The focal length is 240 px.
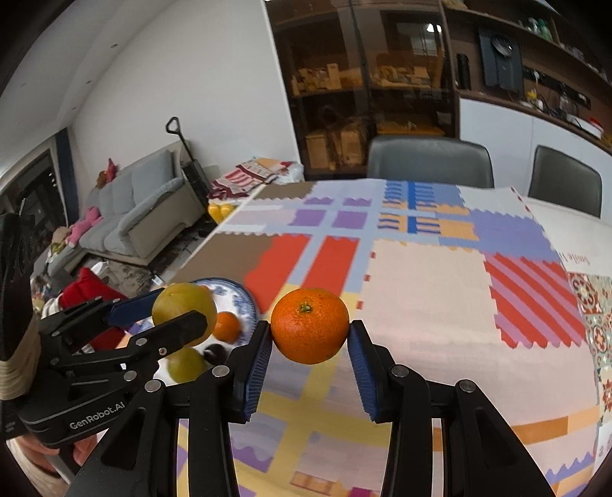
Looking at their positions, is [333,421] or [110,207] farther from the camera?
[110,207]

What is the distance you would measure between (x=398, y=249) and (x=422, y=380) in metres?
0.316

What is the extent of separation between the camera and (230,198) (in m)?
1.271

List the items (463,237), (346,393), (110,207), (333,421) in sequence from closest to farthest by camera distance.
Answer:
(333,421) → (346,393) → (463,237) → (110,207)

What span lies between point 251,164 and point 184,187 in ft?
2.471

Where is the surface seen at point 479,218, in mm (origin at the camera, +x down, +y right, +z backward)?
(-91, 347, -384)

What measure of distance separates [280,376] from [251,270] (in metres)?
0.199

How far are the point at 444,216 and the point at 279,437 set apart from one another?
1.507 feet

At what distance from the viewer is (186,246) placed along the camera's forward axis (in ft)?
6.436

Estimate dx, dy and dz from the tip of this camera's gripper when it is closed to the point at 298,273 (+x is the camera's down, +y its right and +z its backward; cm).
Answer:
(-2.1, -1.9, -23.1)

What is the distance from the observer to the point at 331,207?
1.637 feet

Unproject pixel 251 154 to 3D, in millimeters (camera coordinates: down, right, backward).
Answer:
(-845, -455, -1653)

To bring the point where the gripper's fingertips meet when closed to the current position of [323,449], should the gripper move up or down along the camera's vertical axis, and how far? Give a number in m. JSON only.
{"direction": "down", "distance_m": 0.138}

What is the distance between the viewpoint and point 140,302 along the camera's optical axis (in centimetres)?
14.7

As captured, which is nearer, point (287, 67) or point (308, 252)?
point (308, 252)

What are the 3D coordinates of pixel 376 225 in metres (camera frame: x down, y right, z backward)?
(-0.070, 0.124, -0.422)

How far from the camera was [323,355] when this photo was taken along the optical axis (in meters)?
0.108

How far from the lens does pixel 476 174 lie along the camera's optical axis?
0.496m

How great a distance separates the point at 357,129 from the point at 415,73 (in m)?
0.473

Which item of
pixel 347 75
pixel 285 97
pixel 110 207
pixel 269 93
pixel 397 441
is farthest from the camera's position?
pixel 110 207

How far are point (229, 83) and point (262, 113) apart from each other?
377 millimetres

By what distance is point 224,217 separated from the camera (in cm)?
124.3

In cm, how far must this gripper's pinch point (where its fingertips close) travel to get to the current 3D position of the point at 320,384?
13.3

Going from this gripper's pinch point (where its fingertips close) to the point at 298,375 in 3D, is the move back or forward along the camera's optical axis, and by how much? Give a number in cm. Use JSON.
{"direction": "forward", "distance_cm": 10.8}

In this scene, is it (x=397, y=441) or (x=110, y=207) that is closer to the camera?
(x=397, y=441)

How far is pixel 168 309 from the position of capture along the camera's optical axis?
0.137 meters

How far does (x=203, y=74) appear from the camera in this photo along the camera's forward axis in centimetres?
123.2
